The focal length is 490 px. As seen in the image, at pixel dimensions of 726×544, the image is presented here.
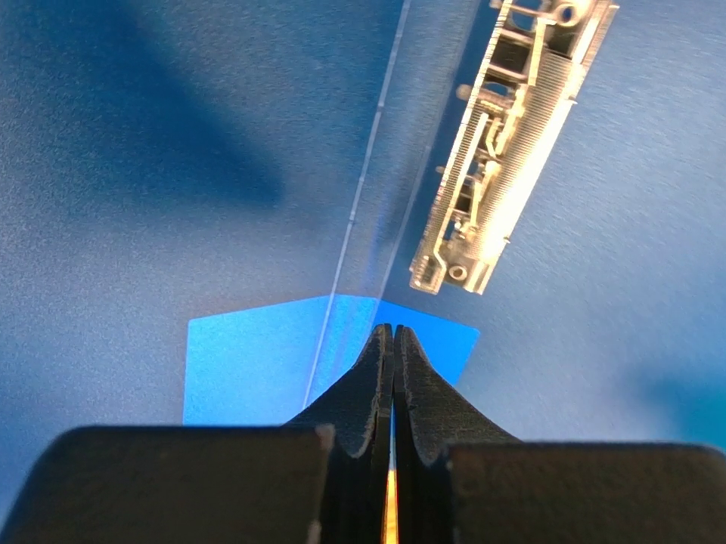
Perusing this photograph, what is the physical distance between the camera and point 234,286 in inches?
6.63

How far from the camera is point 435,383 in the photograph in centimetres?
9.6

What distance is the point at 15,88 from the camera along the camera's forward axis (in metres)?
0.11

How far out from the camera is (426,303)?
192 millimetres

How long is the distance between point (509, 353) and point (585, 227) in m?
0.06

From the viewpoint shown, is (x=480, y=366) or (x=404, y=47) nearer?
(x=404, y=47)

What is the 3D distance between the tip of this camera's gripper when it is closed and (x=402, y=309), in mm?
48

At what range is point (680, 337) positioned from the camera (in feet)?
0.61

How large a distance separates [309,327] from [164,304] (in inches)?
2.18

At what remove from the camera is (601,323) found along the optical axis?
0.611ft

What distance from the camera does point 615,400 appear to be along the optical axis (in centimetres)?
20.5

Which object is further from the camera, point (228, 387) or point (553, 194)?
point (228, 387)

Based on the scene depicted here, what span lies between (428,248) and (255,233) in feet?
0.18

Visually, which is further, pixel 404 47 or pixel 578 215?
pixel 578 215

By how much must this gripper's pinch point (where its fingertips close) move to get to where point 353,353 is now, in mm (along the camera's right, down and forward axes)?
(-13, 15, 66)

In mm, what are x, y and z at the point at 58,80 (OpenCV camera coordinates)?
(-68, -43, 114)

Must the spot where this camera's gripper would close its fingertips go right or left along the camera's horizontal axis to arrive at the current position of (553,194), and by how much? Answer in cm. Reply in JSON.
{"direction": "right", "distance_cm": 5.5}

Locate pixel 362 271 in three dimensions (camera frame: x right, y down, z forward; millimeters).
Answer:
(0, 0, 188)

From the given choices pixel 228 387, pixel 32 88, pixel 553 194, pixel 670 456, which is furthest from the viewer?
pixel 228 387

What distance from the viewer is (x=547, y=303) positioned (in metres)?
0.18

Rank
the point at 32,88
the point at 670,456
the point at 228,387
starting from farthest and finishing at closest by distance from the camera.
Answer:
the point at 228,387 > the point at 32,88 > the point at 670,456

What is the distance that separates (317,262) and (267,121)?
0.06m

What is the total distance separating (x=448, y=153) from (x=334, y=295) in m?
0.07

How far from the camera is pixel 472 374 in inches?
8.02

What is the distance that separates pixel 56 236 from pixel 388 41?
10.4cm

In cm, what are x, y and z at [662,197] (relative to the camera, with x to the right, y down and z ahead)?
(10.1, -2.5, 15.9)

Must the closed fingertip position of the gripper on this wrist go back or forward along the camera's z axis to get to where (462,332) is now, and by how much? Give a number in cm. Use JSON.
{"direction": "forward", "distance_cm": 4.6}
